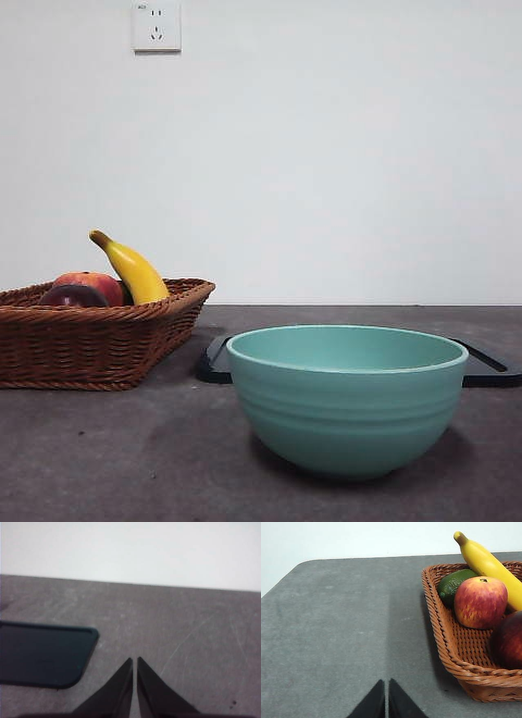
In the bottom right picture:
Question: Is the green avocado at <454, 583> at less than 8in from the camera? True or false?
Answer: False.

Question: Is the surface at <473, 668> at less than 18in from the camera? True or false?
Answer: True.

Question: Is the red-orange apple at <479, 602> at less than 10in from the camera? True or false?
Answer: False.

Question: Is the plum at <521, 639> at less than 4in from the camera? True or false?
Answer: False.

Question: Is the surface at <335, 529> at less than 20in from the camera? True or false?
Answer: False.

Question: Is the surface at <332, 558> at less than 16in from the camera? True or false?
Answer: False.

